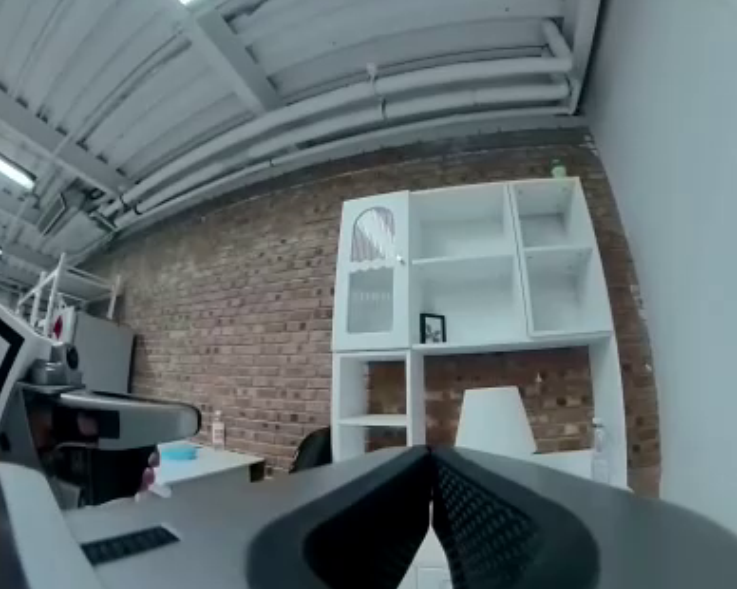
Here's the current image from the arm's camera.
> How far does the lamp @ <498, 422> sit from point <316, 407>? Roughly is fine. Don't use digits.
ninety-eight centimetres
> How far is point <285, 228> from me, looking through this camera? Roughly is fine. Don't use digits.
one hundred seventy-nine centimetres
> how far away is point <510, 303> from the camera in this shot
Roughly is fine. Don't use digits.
one hundred eight centimetres
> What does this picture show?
It shows a gripper's view of a mostly empty white cabinet and a white lampshade against a brick wall, under a ceiling with exposed pipes.
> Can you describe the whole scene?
A gripper with dark, textured fingertips points into a room with a brick wall, where a white shelving unit holds a small black picture frame and a white lampshade stands in front. To the left are a table with a blue item and a bottle on it, and some grey equipment. Overhead is a pale ceiling with beams, pipes and a bright light.
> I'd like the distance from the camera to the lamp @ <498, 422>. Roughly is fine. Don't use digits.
sixty centimetres
